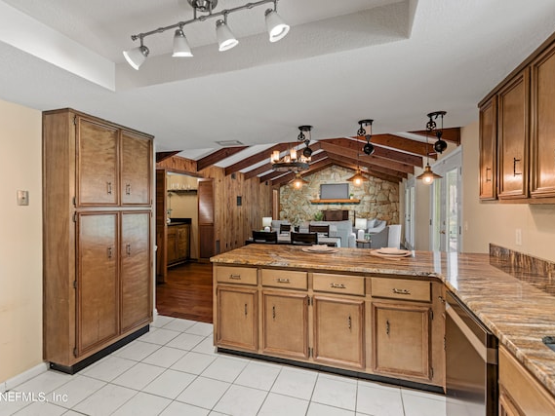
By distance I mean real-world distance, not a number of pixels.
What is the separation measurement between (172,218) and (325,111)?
20.3 ft

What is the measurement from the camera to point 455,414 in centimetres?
171

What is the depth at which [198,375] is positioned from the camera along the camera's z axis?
246cm

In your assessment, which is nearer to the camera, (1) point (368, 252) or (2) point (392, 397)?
(2) point (392, 397)

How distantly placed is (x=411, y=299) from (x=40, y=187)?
308 cm

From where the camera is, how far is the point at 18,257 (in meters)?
2.32

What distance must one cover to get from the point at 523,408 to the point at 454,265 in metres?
1.39

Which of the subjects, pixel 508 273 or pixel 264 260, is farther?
pixel 264 260

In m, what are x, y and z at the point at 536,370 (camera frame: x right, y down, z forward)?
(0.78, 0.49, 0.92)

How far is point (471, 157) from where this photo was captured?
10.0ft

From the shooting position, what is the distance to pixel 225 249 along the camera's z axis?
7999mm

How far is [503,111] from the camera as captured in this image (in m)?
1.96

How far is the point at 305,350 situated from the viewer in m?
2.51

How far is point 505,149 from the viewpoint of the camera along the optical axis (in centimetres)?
195

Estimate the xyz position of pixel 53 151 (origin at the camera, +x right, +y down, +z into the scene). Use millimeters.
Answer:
(-1867, -470, 2468)

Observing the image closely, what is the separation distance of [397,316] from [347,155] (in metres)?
5.51

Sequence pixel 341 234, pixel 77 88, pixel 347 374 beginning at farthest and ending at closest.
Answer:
pixel 341 234 → pixel 347 374 → pixel 77 88

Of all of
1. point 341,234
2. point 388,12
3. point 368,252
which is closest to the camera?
point 388,12

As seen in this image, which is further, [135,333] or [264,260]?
[135,333]

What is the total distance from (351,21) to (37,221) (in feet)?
9.00

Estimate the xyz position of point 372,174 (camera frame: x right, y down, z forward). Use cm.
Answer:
(340, -119, 1088)

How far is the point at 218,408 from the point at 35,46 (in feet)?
7.99

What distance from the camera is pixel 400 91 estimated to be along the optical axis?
2.07 meters
